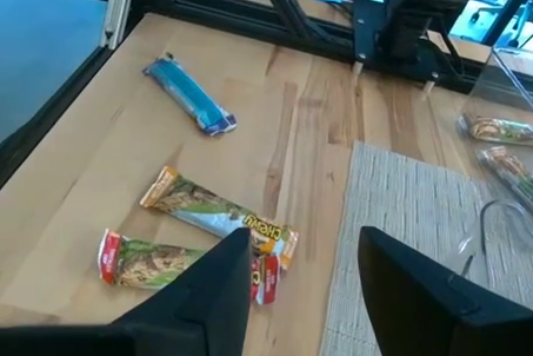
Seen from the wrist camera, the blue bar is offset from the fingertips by 0.10 metres left.
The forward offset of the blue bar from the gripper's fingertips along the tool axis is 0.32 metres.
